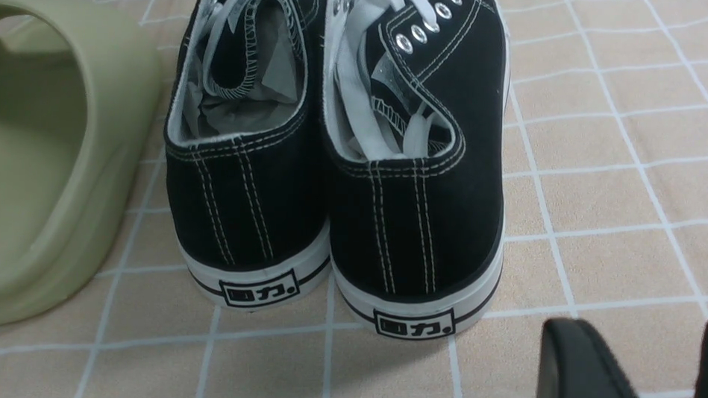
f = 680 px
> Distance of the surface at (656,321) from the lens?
9.8 inches
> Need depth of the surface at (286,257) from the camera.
10.3 inches
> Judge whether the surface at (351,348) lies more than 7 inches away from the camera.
Yes
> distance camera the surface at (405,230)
8.7 inches
